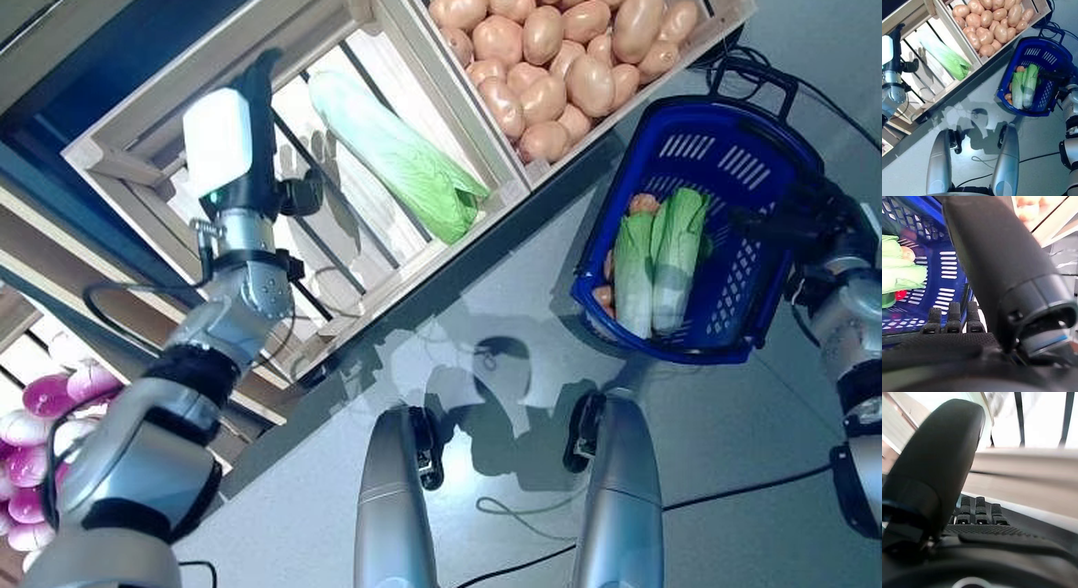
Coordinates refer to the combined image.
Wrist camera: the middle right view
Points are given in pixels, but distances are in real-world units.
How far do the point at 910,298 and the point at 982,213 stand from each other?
47.0 centimetres

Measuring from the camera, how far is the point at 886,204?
0.921ft

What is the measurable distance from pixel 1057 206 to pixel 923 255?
45.0cm

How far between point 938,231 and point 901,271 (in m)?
0.14

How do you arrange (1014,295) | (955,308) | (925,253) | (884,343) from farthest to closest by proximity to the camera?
1. (925,253)
2. (884,343)
3. (955,308)
4. (1014,295)

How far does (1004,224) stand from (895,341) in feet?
0.92

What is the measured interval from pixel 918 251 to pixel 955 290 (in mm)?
172

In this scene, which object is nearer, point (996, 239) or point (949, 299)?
point (996, 239)

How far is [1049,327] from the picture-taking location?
0.06m

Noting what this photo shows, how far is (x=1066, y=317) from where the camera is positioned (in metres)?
0.06

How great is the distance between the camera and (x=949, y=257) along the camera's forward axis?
45.4 cm

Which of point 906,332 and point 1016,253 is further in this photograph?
point 906,332

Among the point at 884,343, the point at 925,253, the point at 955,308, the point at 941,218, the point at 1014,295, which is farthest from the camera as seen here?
the point at 925,253

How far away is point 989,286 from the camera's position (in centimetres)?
6.2

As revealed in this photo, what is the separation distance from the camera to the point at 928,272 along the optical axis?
18.85 inches

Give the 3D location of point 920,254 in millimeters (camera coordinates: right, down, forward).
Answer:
(-191, -127, 470)

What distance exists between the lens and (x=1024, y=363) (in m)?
0.06

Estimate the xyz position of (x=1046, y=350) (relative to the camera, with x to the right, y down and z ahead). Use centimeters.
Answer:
(2.5, 2.1, 5.9)

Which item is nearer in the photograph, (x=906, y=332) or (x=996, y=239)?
(x=996, y=239)

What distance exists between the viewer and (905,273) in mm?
378

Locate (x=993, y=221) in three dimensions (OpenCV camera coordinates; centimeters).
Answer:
(0.6, -3.3, 6.9)

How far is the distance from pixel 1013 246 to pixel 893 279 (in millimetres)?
372

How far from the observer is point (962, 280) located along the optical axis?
453 mm
